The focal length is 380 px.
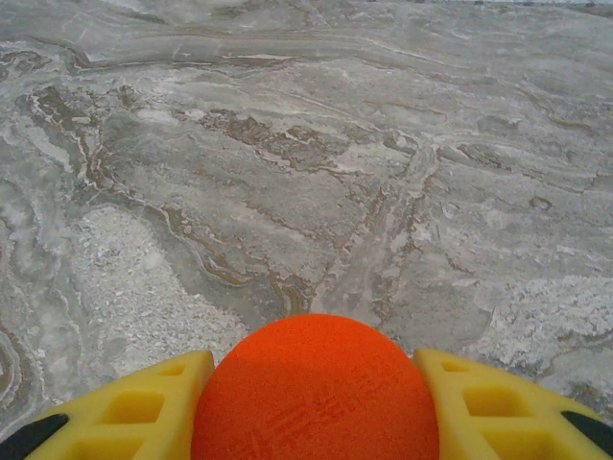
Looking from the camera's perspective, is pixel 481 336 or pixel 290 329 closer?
pixel 290 329

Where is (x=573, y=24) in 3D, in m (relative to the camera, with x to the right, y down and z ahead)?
(0.266, -0.205, 0.370)

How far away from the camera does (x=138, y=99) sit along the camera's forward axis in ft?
1.049

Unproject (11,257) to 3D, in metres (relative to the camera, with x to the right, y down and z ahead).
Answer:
(-0.187, 0.018, 0.236)

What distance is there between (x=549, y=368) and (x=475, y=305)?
0.151ft

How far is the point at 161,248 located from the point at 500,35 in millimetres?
369

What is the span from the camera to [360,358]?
0.080m

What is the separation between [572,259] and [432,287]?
9.1 centimetres

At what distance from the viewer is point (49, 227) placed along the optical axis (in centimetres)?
24.9

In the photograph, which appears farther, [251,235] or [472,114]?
[472,114]

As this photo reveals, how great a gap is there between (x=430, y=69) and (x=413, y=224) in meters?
0.172

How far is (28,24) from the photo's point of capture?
390mm

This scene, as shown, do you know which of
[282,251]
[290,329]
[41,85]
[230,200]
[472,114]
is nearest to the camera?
[290,329]

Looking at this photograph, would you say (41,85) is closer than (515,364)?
No

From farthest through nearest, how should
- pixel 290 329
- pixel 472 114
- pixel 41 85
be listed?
pixel 41 85, pixel 472 114, pixel 290 329

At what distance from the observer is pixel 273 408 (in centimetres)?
6.5

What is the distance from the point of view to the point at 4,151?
28.8 centimetres

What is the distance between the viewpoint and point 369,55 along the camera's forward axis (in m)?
0.347

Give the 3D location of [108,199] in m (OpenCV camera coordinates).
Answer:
(-0.138, -0.021, 0.260)

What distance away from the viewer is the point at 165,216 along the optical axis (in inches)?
9.91

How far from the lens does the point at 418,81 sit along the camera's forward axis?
325 millimetres

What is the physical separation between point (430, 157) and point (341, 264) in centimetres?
11.2

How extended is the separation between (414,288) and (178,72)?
0.280 metres
